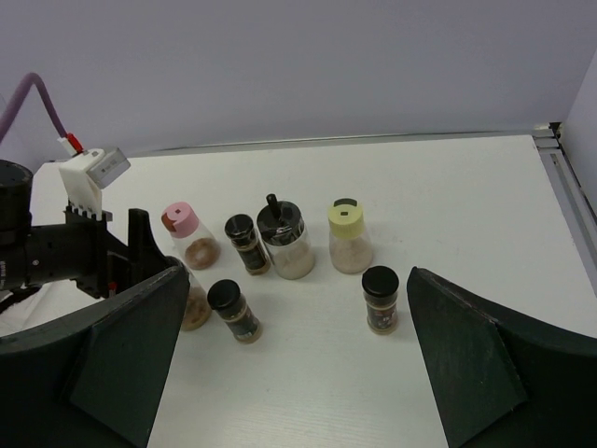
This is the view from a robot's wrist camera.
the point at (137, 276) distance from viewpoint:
371 millimeters
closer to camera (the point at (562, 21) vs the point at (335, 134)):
the point at (562, 21)
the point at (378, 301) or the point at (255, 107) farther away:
the point at (255, 107)
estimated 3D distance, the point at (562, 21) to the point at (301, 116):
445 millimeters
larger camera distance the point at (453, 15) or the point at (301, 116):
the point at (301, 116)
